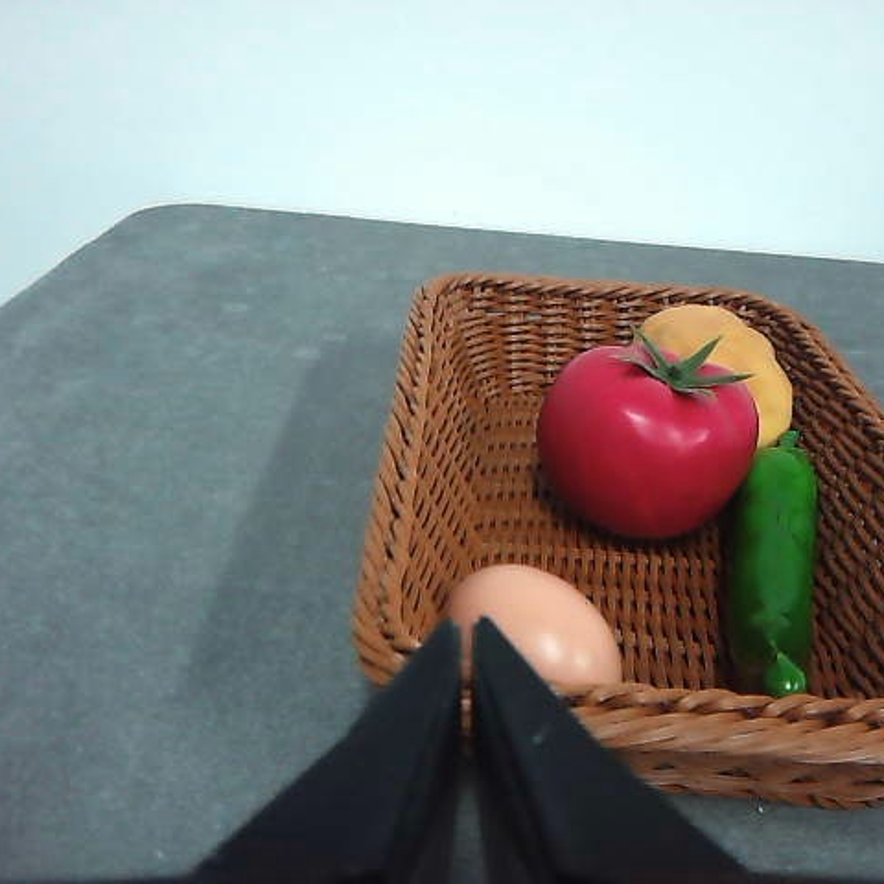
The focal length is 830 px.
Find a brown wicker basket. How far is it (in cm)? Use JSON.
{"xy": [417, 463], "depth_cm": 28.2}
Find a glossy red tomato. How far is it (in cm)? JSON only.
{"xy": [649, 442], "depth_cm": 29.5}
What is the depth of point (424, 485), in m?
0.29
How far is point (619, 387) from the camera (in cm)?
30.4
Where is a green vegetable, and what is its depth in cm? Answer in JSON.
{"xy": [774, 553], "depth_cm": 29.5}
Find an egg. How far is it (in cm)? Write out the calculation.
Pixel: (536, 623)
Endpoints: (448, 611), (612, 634)
Apparent span = √((612 - 448)² + (634 - 611)²) = 166 px
Real span ≈ 4.9 cm
Depth = focal length × real span / apparent span = 830 × 4.9 / 166 = 24.5 cm
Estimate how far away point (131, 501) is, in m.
0.35
